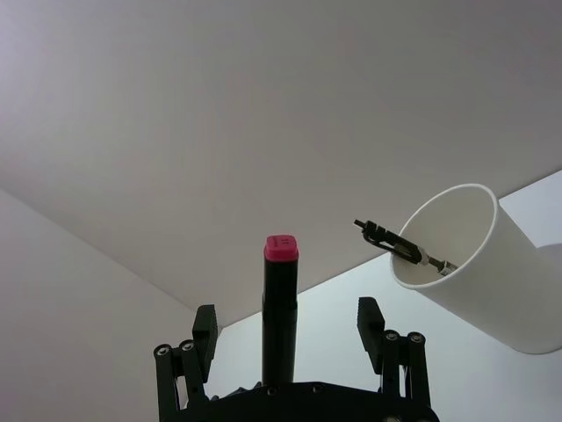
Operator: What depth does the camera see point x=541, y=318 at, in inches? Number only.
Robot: 9.0
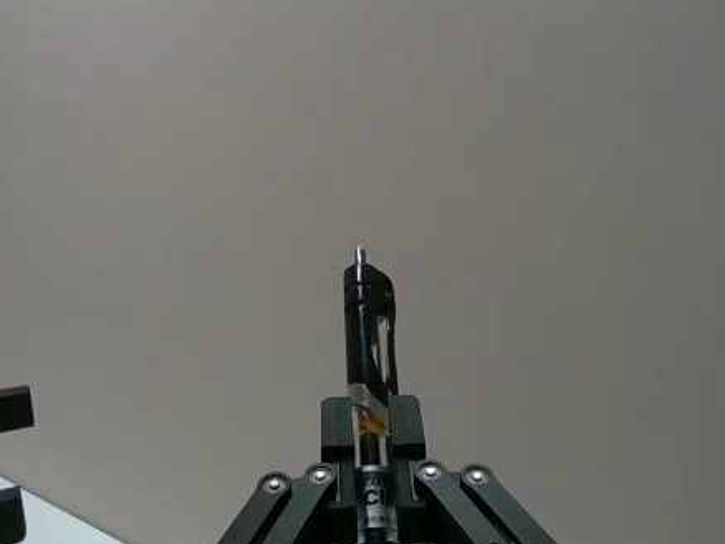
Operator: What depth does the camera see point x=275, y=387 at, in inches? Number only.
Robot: 16.9
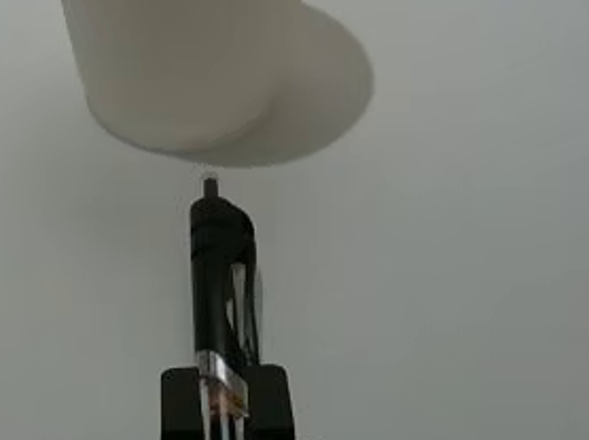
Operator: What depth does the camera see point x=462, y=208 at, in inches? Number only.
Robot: 10.4
